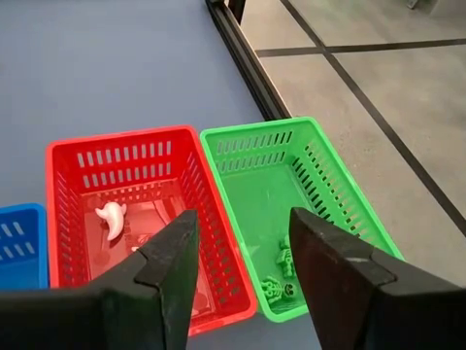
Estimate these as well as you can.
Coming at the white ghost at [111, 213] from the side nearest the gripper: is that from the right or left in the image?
Right.
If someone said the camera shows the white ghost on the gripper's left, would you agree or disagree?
Agree.
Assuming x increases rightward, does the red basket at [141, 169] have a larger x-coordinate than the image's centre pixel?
No.
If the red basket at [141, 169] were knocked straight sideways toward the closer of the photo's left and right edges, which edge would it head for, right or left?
Left.
